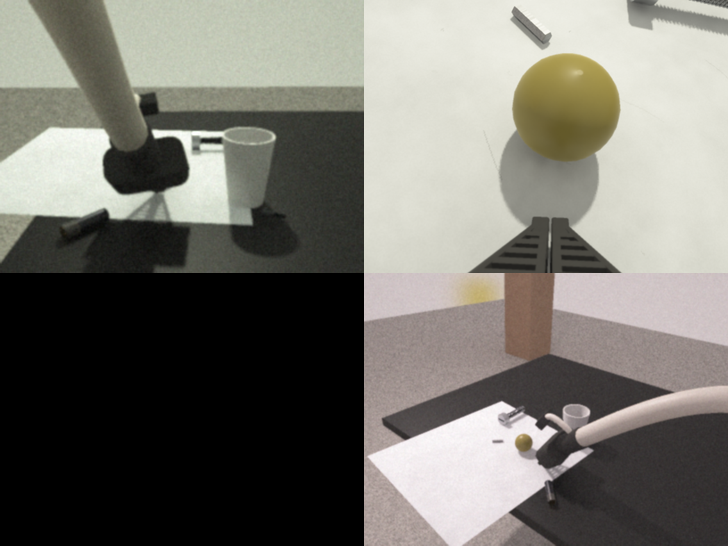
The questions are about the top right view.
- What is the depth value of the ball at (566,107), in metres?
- 0.114 m
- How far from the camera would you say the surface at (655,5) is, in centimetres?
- 23.8 cm
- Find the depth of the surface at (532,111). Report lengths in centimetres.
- 11.9 cm
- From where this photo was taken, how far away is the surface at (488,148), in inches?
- 5.9 in
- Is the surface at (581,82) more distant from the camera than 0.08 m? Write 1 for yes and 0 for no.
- 1
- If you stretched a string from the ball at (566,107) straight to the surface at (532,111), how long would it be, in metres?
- 0.014 m
